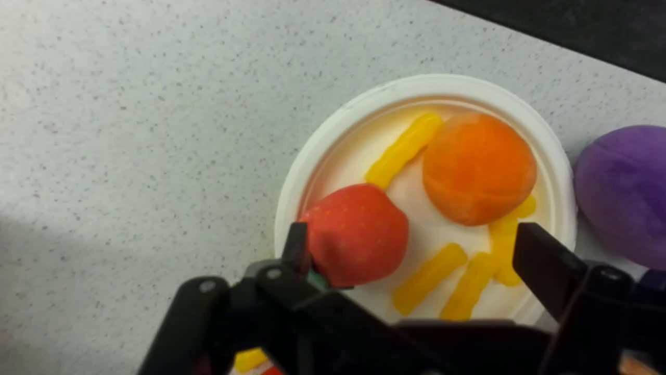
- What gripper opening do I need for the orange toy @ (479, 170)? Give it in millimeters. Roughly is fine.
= 52
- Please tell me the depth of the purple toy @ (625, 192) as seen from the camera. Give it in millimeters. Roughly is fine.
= 187
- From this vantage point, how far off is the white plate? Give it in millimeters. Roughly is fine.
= 202
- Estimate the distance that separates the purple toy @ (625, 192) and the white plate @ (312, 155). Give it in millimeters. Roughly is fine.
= 156
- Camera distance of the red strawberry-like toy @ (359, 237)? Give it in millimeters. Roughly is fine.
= 178
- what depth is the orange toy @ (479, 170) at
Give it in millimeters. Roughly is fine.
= 178
